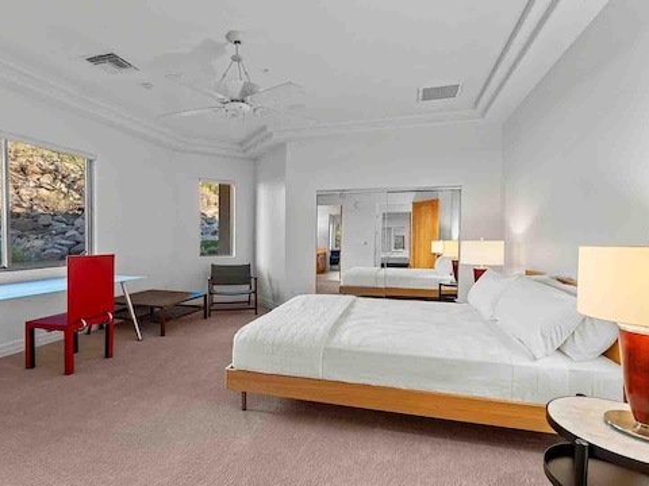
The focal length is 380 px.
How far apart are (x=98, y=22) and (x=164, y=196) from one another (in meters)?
3.33

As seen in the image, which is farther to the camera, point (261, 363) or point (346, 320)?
point (346, 320)

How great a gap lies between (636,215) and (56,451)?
11.3 ft

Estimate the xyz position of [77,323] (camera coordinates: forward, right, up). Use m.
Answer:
(3.15, -2.15, -0.70)

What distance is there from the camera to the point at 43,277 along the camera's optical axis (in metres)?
3.96

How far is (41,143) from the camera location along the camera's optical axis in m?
3.93

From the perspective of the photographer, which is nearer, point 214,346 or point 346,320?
point 346,320

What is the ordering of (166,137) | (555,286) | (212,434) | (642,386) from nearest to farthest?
(642,386) < (212,434) < (555,286) < (166,137)

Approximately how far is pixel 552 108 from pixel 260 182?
441cm

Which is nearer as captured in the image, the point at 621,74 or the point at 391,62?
the point at 621,74

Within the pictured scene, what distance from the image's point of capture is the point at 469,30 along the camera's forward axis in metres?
3.03

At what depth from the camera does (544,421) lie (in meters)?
2.15

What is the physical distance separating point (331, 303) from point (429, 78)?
2.43m

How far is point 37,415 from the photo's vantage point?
7.88 feet

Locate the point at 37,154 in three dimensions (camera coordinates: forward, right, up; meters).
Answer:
(4.00, -3.21, 0.99)

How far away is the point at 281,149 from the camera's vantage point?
5.84 metres

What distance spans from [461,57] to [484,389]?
9.13 ft

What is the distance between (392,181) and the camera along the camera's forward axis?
533cm

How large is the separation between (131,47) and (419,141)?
11.8 feet

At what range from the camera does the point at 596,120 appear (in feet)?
8.56

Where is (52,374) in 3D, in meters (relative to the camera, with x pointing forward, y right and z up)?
(3.10, -2.36, -1.14)

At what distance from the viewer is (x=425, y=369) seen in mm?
2288

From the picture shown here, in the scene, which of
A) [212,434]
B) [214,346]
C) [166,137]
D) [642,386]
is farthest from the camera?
[166,137]
